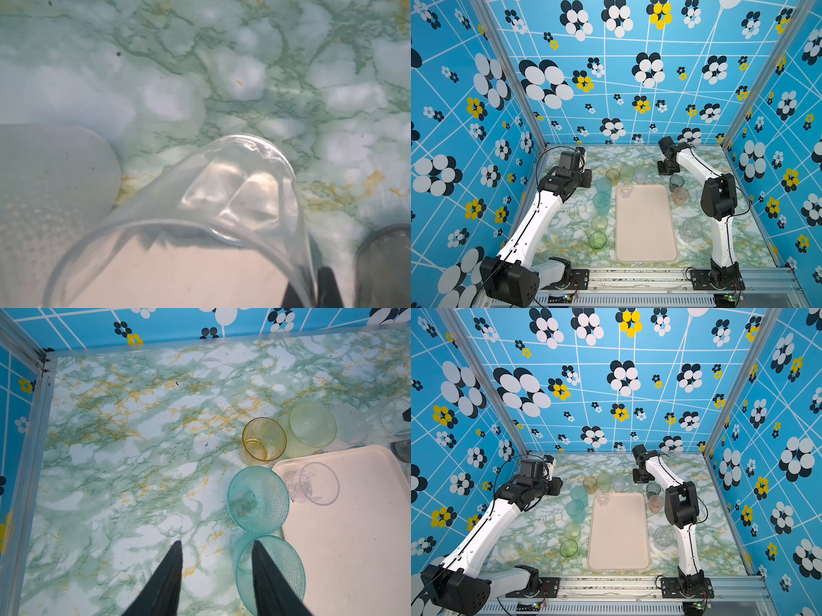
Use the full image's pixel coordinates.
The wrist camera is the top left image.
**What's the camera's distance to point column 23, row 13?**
~177 mm

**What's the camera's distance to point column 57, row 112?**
~188 mm

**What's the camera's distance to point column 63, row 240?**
~138 mm

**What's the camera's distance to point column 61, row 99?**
~185 mm

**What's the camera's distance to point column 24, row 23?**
~178 mm

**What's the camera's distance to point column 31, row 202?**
~130 mm

